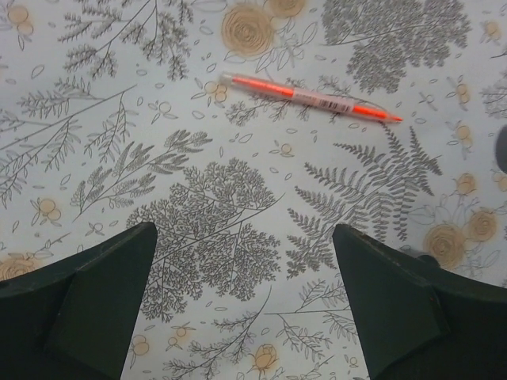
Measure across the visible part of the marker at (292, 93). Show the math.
Actual size ≈ 14.8 cm
Opposite edges: (220, 78), (402, 118)
Size in the image = sqrt((402 - 220)^2 + (118 - 78)^2) = 186 px
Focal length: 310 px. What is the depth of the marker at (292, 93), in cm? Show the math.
Depth = focal length * actual size / size in the image = 310 * 14.8 / 186 = 24.7 cm
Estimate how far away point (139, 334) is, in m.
0.22
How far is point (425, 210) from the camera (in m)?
0.26
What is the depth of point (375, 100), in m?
0.25
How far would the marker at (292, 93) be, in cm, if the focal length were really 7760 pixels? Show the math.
Depth = focal length * actual size / size in the image = 7760 * 14.8 / 186 = 617.5 cm
